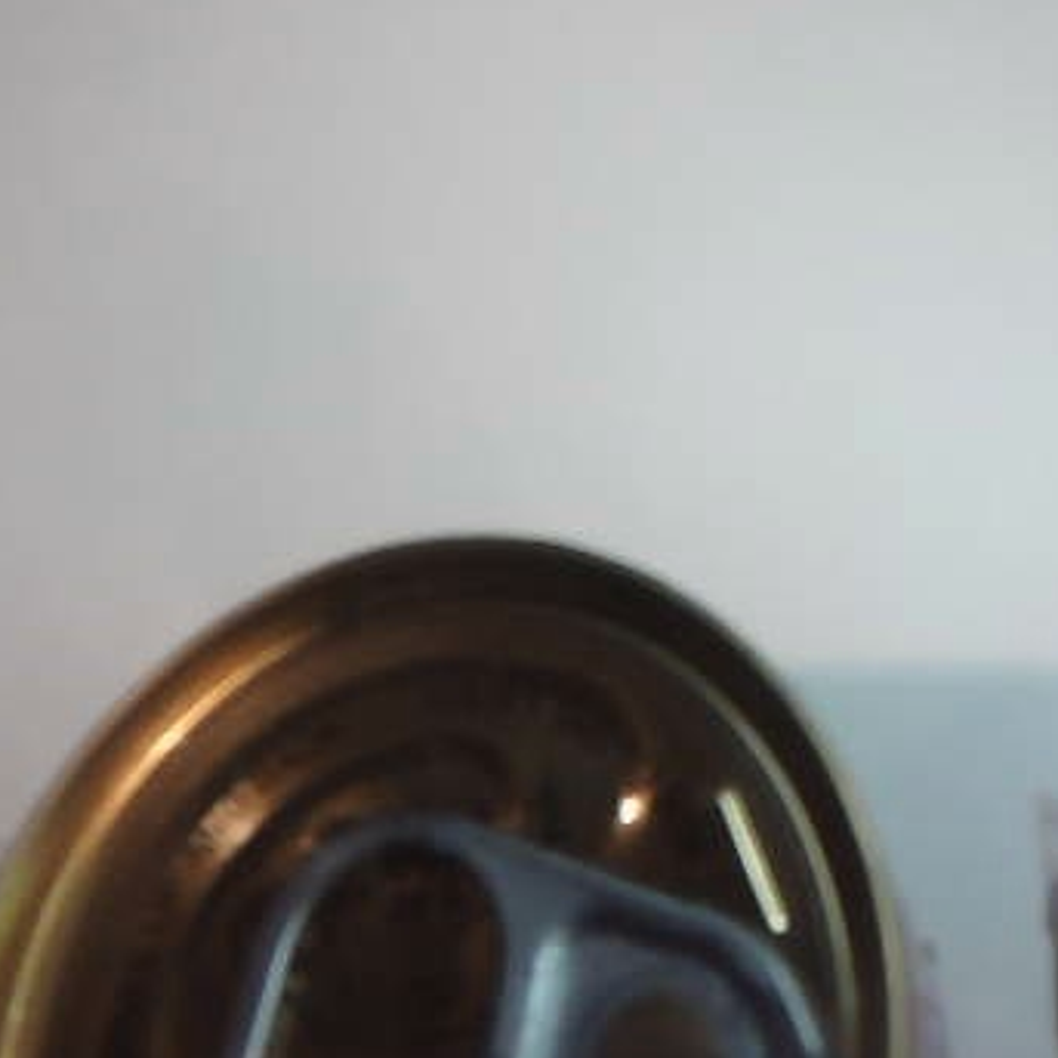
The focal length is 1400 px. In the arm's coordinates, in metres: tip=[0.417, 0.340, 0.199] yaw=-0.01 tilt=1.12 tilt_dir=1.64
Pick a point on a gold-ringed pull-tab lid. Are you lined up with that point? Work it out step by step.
Gold-ringed pull-tab lid: at (439, 849)
Spot straight below the gripper: (543, 896)
Offset right in the picture ≈ -0.001 m
Offset up in the picture ≈ -0.002 m
Picture right, in the arm's axes = (cos(yaw), sin(yaw)) = (cos(-0.01), sin(-0.01)) = (1.000, -0.010)
Picture up, in the arm's axes = (-sin(yaw), cos(yaw)) = (0.010, 1.000)
Move = offset right × picture right + offset up × picture up = -0.001 × (1.000, -0.010) + (-0.002) × (0.010, 1.000) = (-0.001, -0.002) m
Goal = tip + move = (0.417, 0.340) + (-0.001, -0.002) = (0.416, 0.338) m
Length of the move = √((-0.001)² + (-0.002)²) = 0.002 m
Lined up (within 0.02 m)? 0.002 < 0.02, so yes
